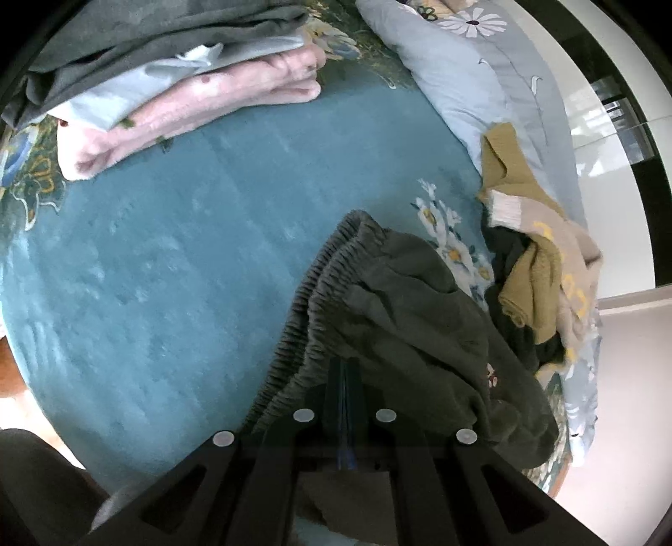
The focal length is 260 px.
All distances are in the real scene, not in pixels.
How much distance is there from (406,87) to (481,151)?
0.187 m

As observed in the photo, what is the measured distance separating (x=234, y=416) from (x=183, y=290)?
4.19 inches

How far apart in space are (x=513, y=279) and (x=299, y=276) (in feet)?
0.973

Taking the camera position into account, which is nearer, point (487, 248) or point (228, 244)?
point (228, 244)

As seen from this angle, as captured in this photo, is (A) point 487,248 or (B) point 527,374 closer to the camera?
(B) point 527,374

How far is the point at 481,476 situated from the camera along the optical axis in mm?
47

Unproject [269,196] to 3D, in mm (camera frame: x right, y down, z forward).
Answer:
(-64, -84, 218)

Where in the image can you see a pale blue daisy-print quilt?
[474, 80]

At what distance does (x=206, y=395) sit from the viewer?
16.7 centimetres

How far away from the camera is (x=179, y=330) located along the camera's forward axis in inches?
6.56

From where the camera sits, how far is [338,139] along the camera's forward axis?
26.7 cm

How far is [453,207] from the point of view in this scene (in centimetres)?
34.3

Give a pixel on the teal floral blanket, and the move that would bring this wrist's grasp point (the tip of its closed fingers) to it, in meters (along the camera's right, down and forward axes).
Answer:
(176, 260), offset (-0.129, -0.057, 0.042)

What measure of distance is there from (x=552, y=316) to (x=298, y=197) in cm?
42.0

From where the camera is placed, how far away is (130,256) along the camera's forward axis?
15.4cm

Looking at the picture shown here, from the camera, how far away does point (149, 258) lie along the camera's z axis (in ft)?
0.530

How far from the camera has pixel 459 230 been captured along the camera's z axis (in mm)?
338

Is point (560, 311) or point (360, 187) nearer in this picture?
point (360, 187)

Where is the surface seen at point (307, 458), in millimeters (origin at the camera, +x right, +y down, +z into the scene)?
(-10, 51, 65)
